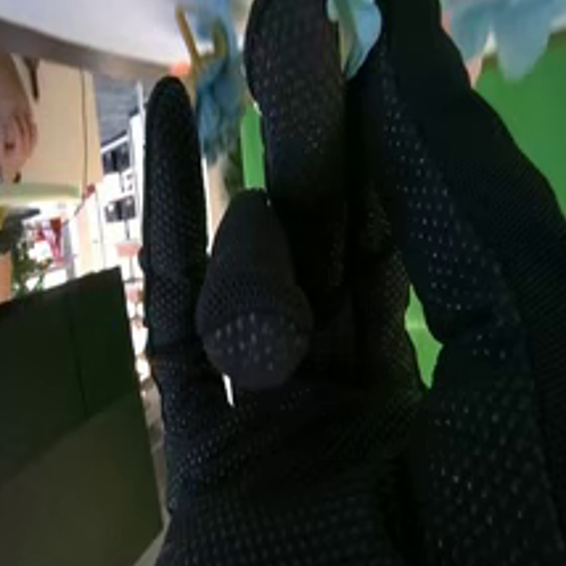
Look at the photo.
What is the distance between the surface at (485,19) and the surface at (133,144), measured point to point?
A. 679.4 cm B. 413.3 cm
Answer: B.
Calculate the distance from the surface at (104,405) to the surface at (80,144).
A. 272.4 cm B. 106.3 cm C. 170.2 cm D. 436.2 cm
Answer: C.
Check: the surface at (133,144) nearer than 200 cm to camera?
A. No B. Yes
Answer: A.
Which of the surface at (80,144) and the surface at (70,202) is at the front, depth-wise?
A. the surface at (80,144) B. the surface at (70,202)
Answer: B.
Camera-to-surface at (104,405) range?
A. 128.2 cm B. 27.6 cm C. 276.3 cm D. 59.5 cm
Answer: D.
Camera-wise, the surface at (485,19) or the surface at (117,331), which is closer?
A. the surface at (117,331) B. the surface at (485,19)
Answer: B.
how far apart the surface at (38,323) and the surface at (117,331)
A. 19.2 cm B. 13.6 cm
Answer: B.
